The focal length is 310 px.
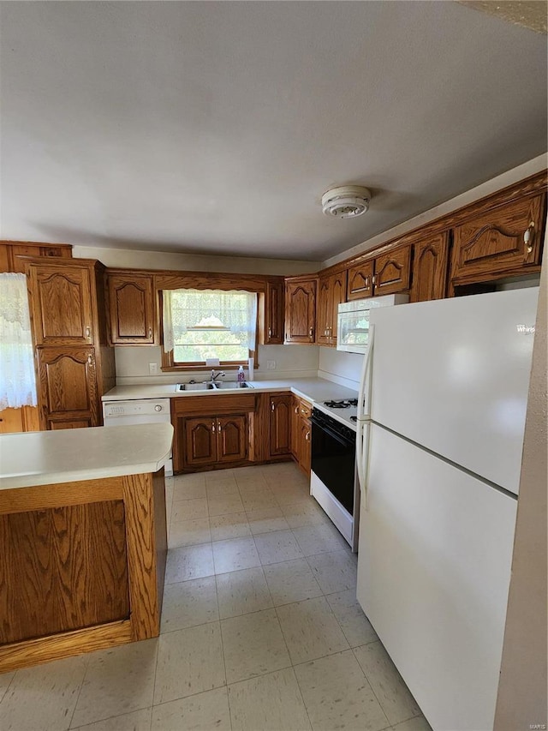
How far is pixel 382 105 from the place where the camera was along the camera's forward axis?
119 cm

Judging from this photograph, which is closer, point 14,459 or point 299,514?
point 14,459

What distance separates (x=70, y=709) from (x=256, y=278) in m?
3.35

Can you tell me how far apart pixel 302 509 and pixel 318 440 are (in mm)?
624

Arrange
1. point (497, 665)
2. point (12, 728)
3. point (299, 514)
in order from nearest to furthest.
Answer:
point (497, 665), point (12, 728), point (299, 514)

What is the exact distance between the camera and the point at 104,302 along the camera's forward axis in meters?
3.15

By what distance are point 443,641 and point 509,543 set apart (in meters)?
0.54

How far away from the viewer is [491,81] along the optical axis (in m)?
1.07

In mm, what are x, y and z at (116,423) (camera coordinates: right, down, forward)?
(-1521, 560, 2996)

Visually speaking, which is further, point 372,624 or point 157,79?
point 372,624

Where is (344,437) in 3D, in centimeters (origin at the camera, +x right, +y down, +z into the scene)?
(51, 52, 223)

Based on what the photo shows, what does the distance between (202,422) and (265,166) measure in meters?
2.43

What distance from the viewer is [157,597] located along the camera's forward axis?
1.61 metres

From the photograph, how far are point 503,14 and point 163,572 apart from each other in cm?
265

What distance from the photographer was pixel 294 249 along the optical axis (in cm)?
336

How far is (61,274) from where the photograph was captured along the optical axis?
2795 millimetres

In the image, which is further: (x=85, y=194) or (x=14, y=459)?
(x=85, y=194)

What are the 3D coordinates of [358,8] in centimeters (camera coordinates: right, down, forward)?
(23, -95, 83)

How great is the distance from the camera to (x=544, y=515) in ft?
1.71

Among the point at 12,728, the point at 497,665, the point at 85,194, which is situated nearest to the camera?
the point at 497,665

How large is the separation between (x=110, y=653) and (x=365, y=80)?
267 centimetres

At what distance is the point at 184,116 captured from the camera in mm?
1253

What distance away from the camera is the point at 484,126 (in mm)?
1305
